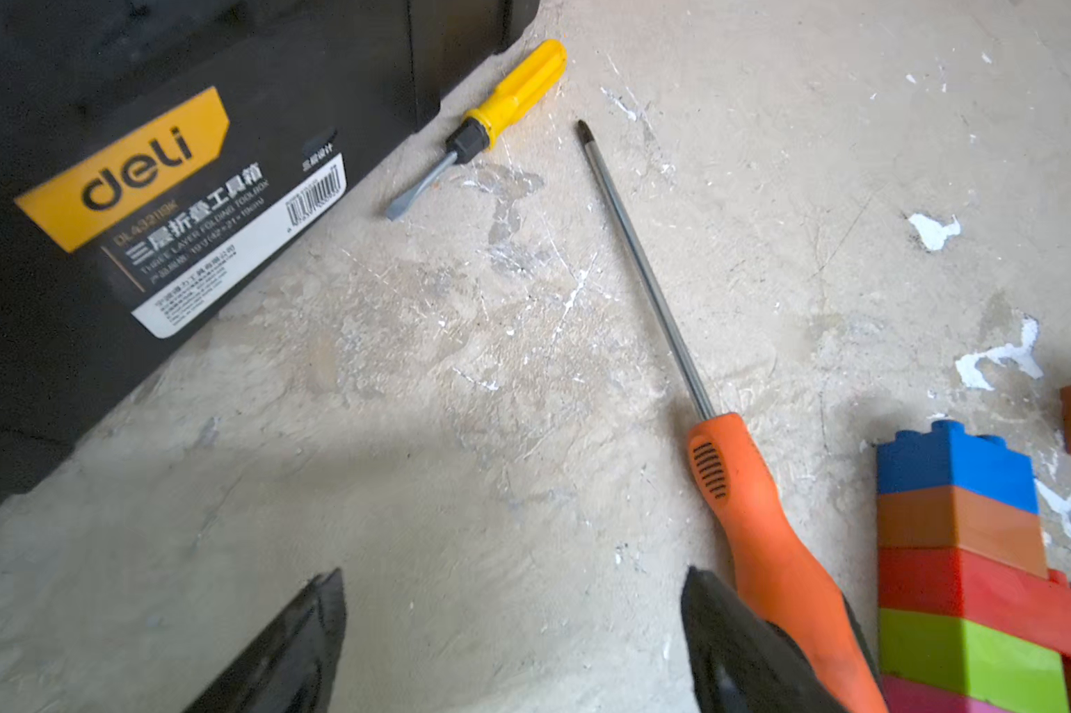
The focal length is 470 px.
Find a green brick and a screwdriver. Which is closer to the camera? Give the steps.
Green brick: at (953, 654), depth ≈ 14.0 cm
Screwdriver: at (527, 84), depth ≈ 22.4 cm
Depths: 14.0 < 22.4
Closer to the camera: green brick
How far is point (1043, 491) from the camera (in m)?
0.20
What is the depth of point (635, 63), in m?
0.26
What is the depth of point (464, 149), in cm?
20.5
